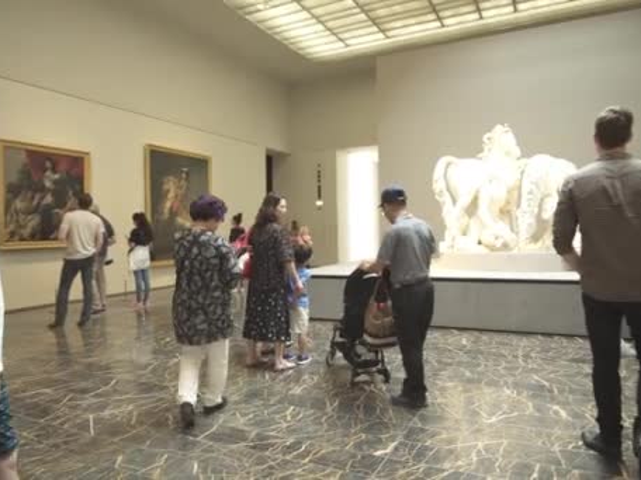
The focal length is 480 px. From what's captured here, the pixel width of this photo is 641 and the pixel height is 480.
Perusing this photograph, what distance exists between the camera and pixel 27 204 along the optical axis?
788 cm

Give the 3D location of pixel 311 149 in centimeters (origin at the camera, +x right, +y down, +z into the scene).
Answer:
(-29, -286, 1513)

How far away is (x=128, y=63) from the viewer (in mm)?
9903

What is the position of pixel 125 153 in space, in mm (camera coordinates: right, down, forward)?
(-3937, -1748, 9739)

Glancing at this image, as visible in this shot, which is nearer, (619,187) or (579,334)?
(619,187)

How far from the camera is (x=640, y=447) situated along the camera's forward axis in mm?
2192

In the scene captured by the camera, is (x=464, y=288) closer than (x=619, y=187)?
No

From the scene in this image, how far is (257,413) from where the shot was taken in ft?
10.5

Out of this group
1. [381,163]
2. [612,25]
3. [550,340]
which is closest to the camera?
[550,340]

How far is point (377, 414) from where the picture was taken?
313 centimetres

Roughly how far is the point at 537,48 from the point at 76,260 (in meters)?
9.73

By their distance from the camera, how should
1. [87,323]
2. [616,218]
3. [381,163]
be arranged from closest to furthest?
[616,218]
[87,323]
[381,163]

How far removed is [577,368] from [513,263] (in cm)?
304

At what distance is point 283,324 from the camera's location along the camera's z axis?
4.13 meters

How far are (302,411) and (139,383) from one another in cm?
151

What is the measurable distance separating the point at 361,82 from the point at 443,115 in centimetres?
402

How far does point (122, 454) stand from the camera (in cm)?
266

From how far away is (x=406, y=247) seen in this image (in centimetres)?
314

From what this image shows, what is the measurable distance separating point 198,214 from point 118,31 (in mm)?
8382

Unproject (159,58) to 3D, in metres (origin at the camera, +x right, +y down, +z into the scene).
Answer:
(-3.57, -4.04, 10.68)

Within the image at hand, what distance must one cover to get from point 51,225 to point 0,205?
89cm

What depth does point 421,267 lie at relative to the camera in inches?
124

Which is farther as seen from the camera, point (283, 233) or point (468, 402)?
point (283, 233)
